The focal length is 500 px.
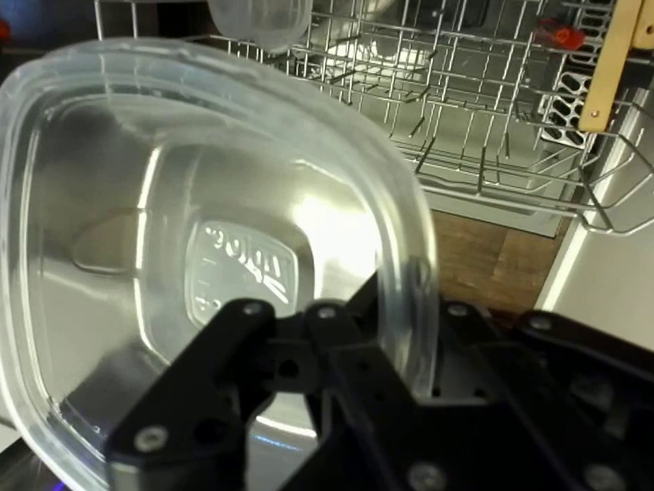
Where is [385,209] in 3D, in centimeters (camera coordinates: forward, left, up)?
(13.2, -1.5, 0.9)

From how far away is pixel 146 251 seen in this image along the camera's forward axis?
217 mm

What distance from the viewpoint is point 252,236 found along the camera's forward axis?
206mm

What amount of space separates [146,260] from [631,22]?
0.49 meters

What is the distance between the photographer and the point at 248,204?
7.96 inches

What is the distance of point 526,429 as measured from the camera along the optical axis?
0.08m

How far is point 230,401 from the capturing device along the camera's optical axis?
0.10 metres

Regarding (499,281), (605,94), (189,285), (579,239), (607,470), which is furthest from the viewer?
(499,281)

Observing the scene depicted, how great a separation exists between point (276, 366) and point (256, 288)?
10.9cm

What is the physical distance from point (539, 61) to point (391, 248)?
47.7 cm

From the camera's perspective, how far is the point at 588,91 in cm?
50.6

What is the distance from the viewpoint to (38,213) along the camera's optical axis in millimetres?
188

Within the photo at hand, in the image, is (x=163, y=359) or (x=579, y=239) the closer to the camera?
(x=163, y=359)

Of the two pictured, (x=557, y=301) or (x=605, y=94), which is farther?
(x=557, y=301)

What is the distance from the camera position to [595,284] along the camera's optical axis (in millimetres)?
872

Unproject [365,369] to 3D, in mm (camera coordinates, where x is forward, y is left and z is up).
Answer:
(97, -7, -24)

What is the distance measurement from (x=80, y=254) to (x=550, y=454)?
19.0 cm
